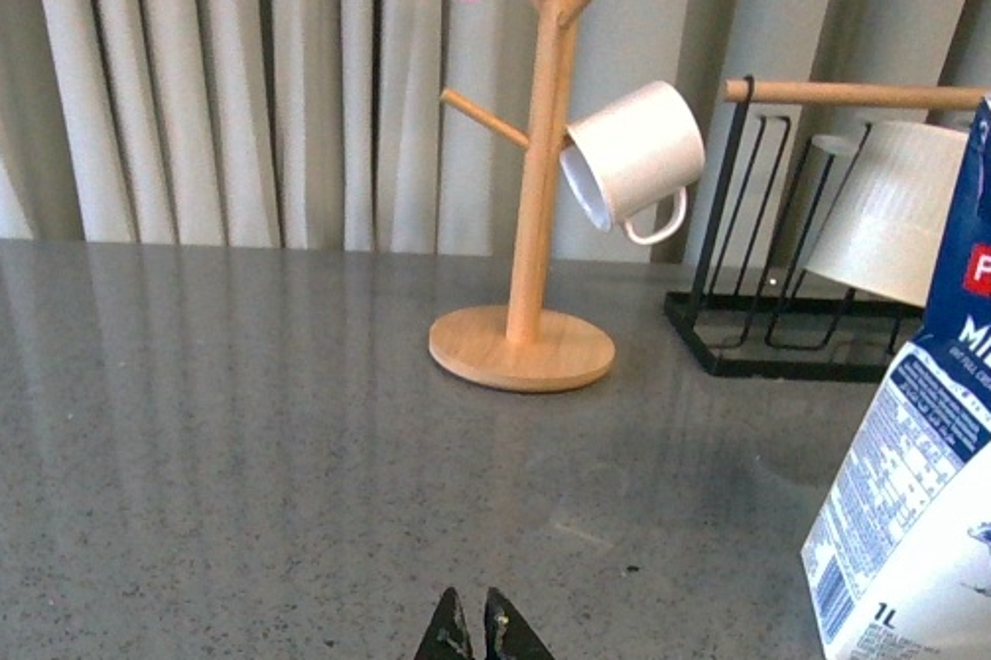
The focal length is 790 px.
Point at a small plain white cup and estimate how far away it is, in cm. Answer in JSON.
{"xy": [635, 154], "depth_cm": 46.3}
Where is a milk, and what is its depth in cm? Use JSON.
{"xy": [930, 444], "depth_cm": 27.3}
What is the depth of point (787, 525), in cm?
38.5
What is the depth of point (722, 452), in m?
0.448
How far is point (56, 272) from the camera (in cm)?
69.3
